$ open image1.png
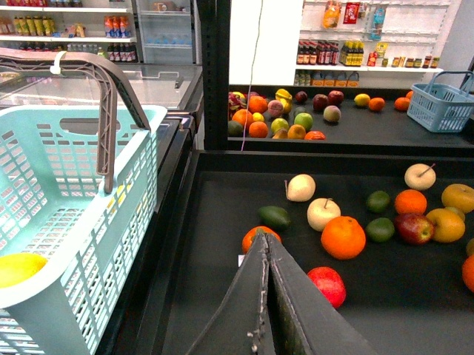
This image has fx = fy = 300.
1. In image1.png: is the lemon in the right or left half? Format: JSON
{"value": "right"}
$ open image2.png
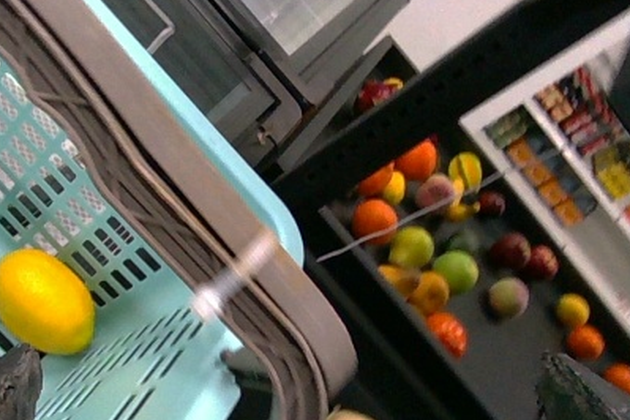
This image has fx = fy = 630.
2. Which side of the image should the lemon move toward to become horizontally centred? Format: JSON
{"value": "right"}
